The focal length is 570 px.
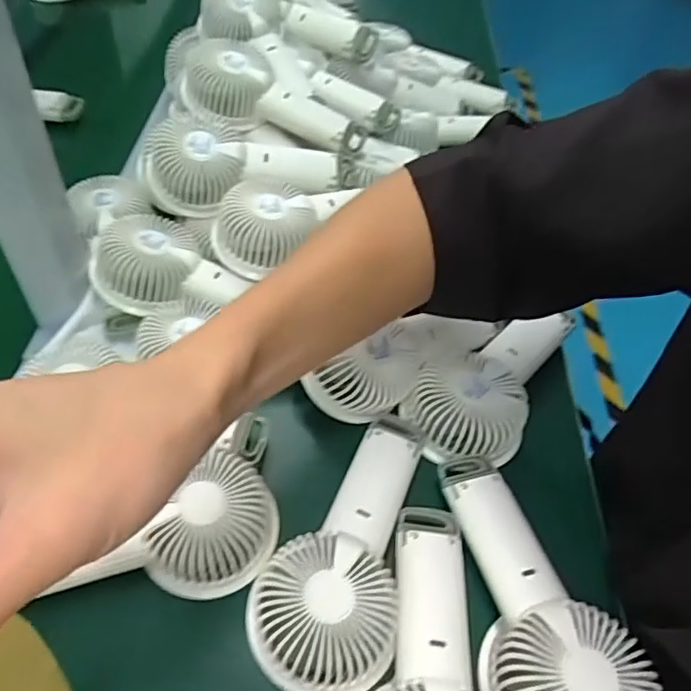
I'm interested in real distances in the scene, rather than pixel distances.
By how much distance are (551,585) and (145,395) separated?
0.276 m

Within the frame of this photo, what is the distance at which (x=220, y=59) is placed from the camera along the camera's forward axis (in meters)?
0.529

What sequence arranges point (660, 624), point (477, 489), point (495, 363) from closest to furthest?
point (660, 624)
point (477, 489)
point (495, 363)

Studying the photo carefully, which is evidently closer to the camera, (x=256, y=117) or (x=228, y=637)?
(x=228, y=637)

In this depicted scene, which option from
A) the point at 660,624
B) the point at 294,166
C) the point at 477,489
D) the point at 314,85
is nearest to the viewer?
the point at 660,624

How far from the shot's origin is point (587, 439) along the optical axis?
0.597 m

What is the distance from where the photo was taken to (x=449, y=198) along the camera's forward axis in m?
0.320

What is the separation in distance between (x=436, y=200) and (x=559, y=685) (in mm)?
268

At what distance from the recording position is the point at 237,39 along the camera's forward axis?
22.15 inches

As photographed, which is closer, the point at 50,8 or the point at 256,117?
the point at 256,117

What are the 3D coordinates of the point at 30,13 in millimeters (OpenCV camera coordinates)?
(-492, -517, 857)

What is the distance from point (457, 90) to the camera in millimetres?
710

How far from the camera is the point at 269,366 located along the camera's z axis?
9.22 inches

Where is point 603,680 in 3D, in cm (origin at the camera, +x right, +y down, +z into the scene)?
(13.4, 17.6, 30.7)

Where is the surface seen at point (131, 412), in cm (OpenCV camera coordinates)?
(-7.1, 2.2, 18.0)

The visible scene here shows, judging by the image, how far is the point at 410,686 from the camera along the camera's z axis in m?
0.300

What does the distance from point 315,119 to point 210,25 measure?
14.5cm

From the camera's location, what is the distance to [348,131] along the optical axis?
553mm

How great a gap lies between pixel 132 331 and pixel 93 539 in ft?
1.041

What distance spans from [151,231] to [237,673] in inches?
13.27

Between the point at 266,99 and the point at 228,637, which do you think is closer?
the point at 228,637

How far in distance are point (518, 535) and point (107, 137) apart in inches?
25.33

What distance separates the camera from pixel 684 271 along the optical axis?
0.266m
